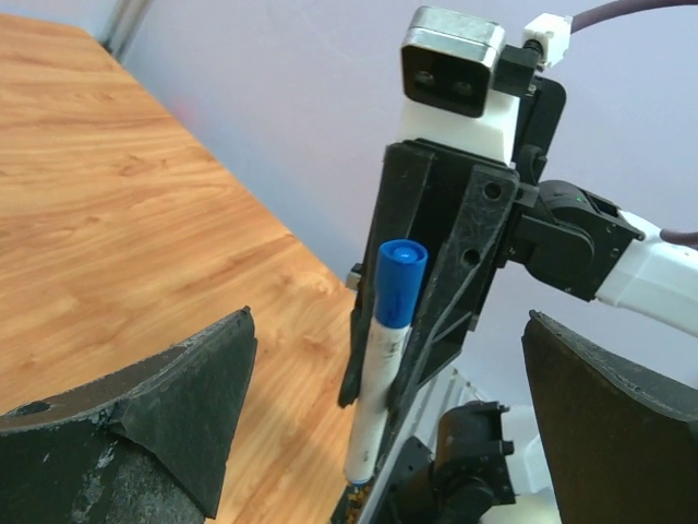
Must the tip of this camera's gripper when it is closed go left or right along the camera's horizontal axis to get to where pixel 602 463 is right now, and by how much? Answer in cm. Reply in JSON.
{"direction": "right", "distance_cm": 3.7}

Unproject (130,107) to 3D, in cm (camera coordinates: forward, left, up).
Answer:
(68.9, 30.3, 21.6)

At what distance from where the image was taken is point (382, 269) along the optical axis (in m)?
0.167

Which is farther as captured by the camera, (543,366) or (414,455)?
(414,455)

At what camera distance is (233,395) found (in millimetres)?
132

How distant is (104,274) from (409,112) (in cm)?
35.6

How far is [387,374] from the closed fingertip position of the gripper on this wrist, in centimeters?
4.9

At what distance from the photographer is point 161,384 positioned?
0.092 metres

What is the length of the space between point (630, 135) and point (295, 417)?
52.9 cm

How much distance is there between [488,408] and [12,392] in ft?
1.231

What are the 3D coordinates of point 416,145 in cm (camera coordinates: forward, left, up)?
(22.8, -3.3, 5.6)

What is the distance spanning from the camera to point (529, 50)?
20.2 centimetres

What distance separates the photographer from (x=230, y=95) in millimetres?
768

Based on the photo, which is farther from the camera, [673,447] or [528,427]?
[528,427]

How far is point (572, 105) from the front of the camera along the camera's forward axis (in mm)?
583

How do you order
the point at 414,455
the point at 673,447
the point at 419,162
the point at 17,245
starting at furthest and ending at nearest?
1. the point at 414,455
2. the point at 17,245
3. the point at 419,162
4. the point at 673,447

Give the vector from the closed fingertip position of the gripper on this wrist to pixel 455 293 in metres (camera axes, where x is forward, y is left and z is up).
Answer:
(0.061, -0.035, 0.005)

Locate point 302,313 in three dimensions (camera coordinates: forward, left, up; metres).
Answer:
(0.608, 0.057, -0.066)

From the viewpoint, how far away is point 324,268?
715 millimetres

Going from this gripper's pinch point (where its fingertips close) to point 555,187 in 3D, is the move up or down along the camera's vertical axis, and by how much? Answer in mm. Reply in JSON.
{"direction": "up", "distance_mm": 71}

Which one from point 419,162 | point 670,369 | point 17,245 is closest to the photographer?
point 419,162

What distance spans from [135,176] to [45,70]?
0.185m

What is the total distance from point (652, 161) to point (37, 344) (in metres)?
0.678

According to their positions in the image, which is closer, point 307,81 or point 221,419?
point 221,419

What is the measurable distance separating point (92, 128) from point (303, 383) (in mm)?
402

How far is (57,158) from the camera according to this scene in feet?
1.737

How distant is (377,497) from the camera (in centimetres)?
46.7
